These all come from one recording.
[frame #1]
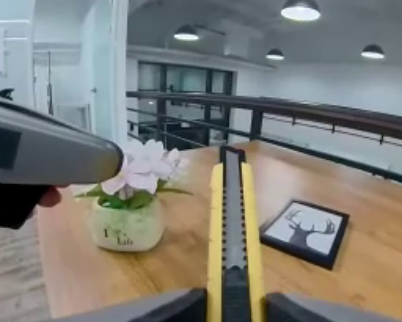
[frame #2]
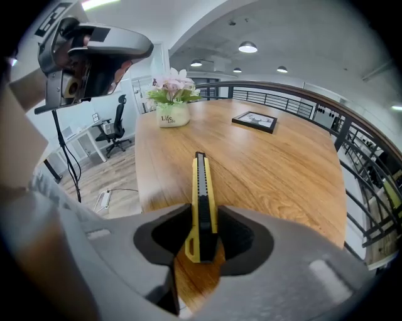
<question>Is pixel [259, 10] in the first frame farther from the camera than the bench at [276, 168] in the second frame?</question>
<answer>yes</answer>
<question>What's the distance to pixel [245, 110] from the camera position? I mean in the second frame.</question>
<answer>50.4 centimeters</answer>
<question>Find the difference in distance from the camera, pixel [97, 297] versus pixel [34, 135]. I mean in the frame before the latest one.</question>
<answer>18.4 centimeters</answer>
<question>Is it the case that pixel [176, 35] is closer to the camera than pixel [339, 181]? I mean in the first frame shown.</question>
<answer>no</answer>
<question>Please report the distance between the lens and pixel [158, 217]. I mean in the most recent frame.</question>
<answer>6.8 centimeters</answer>
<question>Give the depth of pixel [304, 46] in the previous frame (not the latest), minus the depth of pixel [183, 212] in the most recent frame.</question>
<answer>541.7 centimeters</answer>
